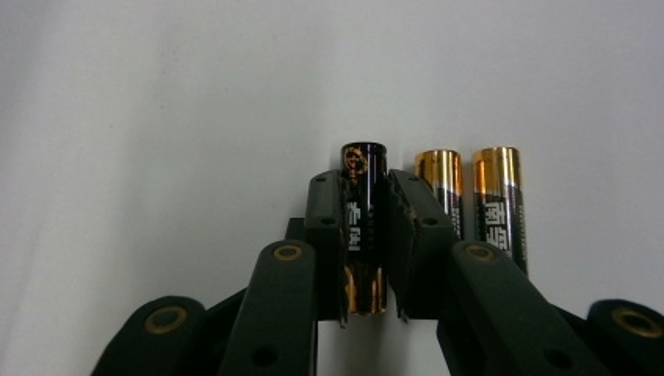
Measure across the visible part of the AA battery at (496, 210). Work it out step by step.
Physical size ≈ 1.3 cm
Edges: (477, 212), (522, 209)
Size in the image = √((522 − 477)² + (212 − 209)²) = 45 px
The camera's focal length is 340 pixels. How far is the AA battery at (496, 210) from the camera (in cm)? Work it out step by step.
Distance from the camera = focal length × physical size ÷ size in the image = 340 × 1.3 ÷ 45 = 9.8 cm
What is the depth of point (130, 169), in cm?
11.5
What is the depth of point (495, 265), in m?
0.060
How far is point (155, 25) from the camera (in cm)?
12.7
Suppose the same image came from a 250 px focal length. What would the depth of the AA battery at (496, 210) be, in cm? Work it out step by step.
Distance from the camera = focal length × physical size ÷ size in the image = 250 × 1.3 ÷ 45 = 7.2 cm
